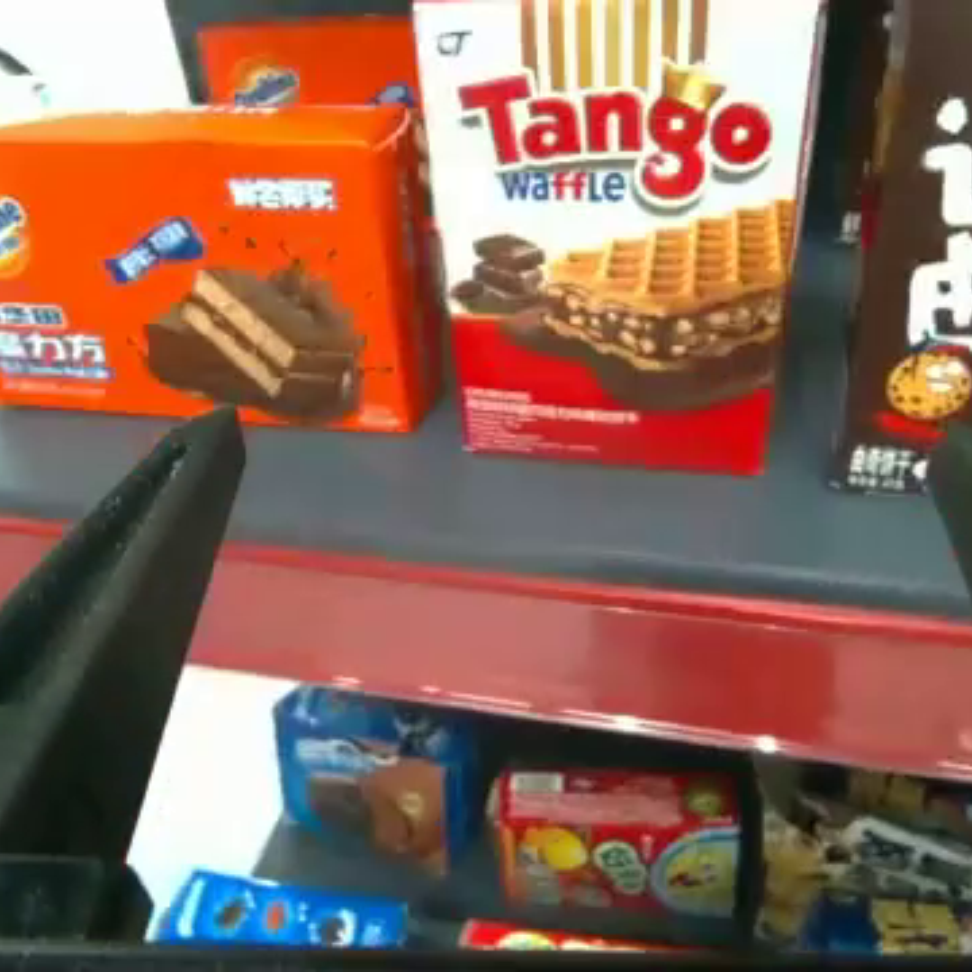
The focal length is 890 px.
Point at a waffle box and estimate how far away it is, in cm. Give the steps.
Position in the image: (616, 230)
Edges: (444, 237), (795, 237)
Size in pixels = 795 − 444 = 351 px
Physical size ≈ 9.6 cm
Depth = focal length × physical size ÷ size in pixels = 890 × 9.6 ÷ 351 = 24.3 cm
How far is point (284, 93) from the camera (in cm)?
44.3
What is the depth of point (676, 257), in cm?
24.1
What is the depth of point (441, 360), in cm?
32.0
